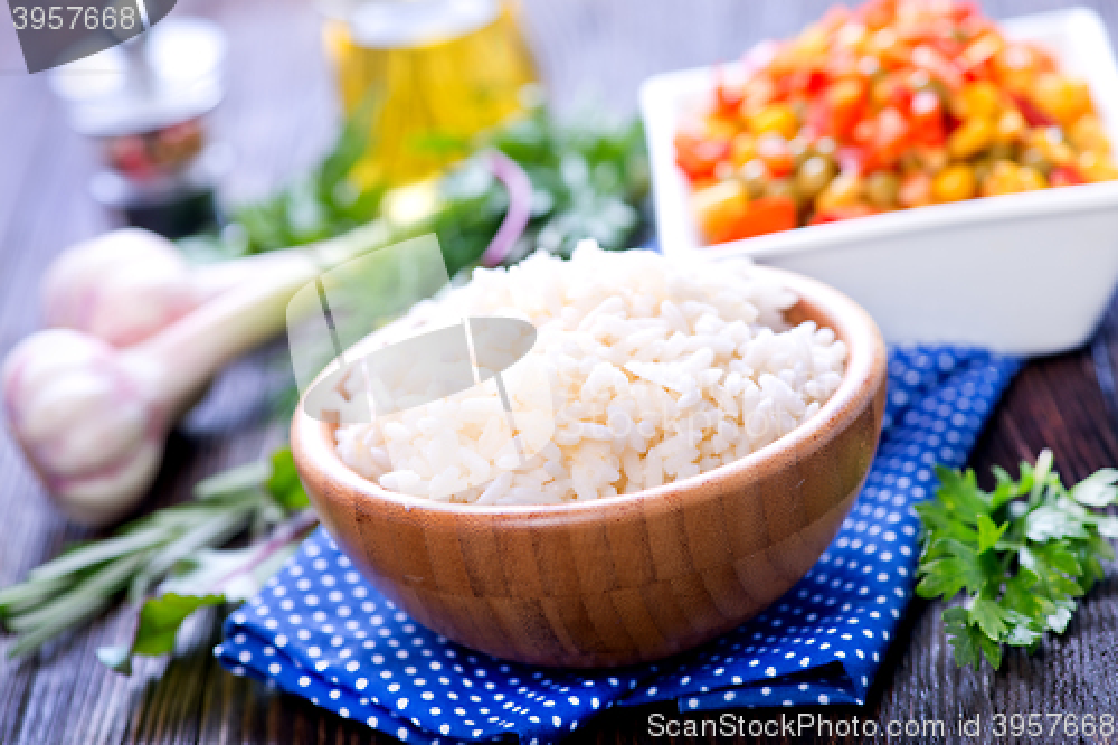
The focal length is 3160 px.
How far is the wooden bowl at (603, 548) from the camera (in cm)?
82.3
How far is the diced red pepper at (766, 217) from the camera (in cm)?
95.5
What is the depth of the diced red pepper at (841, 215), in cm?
94.9
